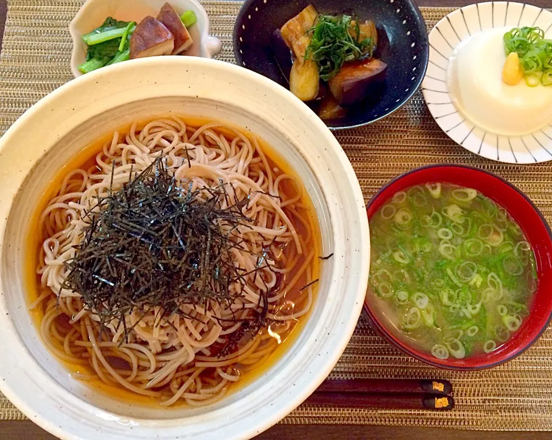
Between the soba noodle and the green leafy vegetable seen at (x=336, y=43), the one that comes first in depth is the soba noodle.
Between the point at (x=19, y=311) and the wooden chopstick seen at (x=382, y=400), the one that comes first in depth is the point at (x=19, y=311).
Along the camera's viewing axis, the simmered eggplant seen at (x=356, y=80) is 41.1 cm out.
